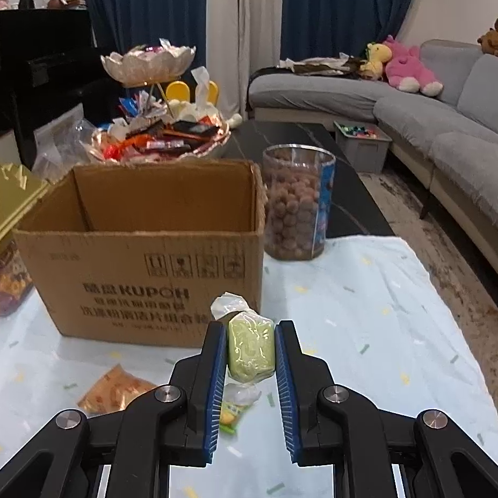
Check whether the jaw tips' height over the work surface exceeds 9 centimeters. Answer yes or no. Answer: yes
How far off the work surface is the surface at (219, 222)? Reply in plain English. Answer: The surface at (219, 222) is 7.0 centimeters above the work surface.
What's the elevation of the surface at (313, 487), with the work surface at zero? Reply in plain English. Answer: Measured up from the work surface, the surface at (313, 487) is at 0.0 centimeters.
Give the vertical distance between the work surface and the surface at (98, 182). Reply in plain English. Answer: The surface at (98, 182) is 12.9 centimeters above the work surface.
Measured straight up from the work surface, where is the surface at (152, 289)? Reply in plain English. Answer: Measured up from the work surface, the surface at (152, 289) is at 9.0 centimeters.
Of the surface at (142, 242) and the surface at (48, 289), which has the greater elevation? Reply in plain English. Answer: The one that's higher is the surface at (142, 242).
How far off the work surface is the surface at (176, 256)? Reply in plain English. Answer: The surface at (176, 256) is 12.8 centimeters above the work surface.
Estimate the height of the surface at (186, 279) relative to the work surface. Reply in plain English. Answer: The surface at (186, 279) is 10.3 centimeters above the work surface.
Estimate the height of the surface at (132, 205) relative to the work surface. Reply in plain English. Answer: Measured up from the work surface, the surface at (132, 205) is at 9.5 centimeters.
